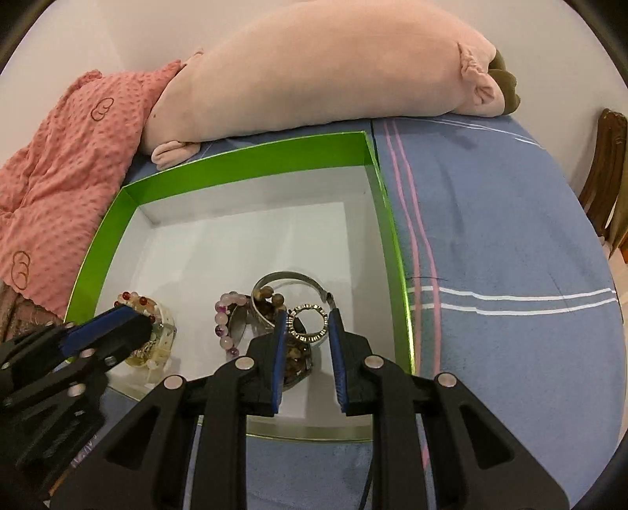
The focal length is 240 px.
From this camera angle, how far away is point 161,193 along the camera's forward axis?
225 millimetres

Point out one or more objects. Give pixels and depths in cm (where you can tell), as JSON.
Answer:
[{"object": "pink dotted blanket", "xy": [67, 165]}, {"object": "blue striped bedsheet", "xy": [510, 255], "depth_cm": 16.9}, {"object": "metal bangle", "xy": [267, 306]}, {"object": "toothed silver ring", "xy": [308, 320]}, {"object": "green-rimmed white box", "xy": [377, 188]}, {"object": "long pink plush pillow", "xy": [326, 75], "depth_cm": 23.8}]

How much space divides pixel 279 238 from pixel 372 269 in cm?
8.8

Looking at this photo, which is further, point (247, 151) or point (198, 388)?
point (247, 151)

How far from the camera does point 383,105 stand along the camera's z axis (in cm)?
27.2

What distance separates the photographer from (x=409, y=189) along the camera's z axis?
0.760 feet

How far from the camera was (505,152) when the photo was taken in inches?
9.71

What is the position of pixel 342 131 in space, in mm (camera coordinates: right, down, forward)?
(46, -178, 311)

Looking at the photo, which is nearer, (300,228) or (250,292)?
(250,292)

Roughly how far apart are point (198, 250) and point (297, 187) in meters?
0.120

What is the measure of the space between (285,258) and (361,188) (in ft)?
0.321

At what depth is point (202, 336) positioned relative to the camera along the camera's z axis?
0.181m

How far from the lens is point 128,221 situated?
226mm

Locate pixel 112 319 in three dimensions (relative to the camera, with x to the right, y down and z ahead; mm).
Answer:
(-114, 36, 101)

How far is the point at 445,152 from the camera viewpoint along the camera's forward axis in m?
0.260

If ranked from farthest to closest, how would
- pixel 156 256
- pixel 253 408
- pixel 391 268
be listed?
pixel 156 256 → pixel 391 268 → pixel 253 408

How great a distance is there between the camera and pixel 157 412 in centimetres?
5.2

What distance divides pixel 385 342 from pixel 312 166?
0.509 ft
